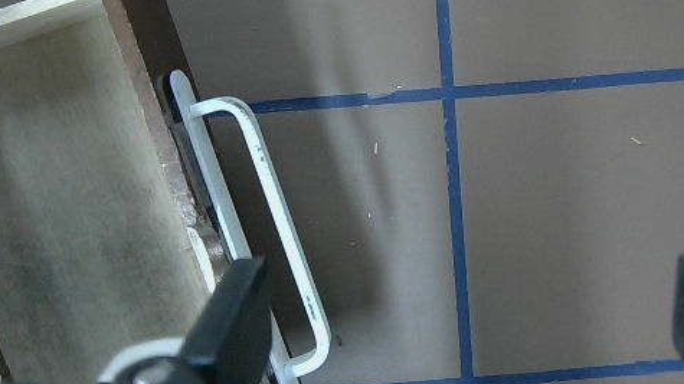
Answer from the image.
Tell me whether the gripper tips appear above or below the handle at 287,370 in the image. above
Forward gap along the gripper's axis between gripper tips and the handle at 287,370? 20.1 cm
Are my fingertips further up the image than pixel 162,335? yes
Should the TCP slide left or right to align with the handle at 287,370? left
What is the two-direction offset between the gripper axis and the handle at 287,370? 9.4 cm left and 15.7 cm down
